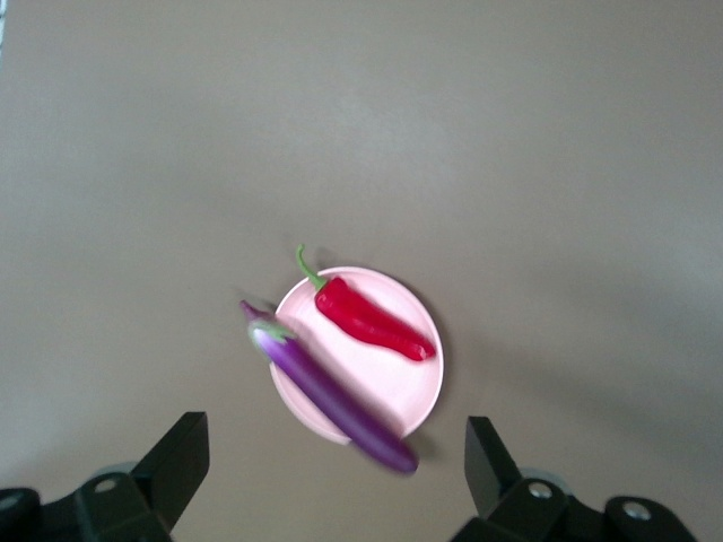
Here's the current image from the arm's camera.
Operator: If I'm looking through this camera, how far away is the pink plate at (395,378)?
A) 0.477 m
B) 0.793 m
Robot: A
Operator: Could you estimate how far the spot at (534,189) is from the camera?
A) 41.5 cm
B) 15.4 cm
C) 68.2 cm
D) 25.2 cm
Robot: A
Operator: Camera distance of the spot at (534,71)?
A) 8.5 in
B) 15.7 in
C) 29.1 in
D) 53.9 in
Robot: B
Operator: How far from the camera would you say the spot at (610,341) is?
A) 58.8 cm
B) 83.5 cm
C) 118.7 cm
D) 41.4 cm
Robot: D
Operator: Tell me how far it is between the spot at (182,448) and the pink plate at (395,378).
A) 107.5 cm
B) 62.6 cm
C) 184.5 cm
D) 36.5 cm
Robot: D
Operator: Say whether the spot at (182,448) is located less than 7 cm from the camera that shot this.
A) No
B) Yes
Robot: A
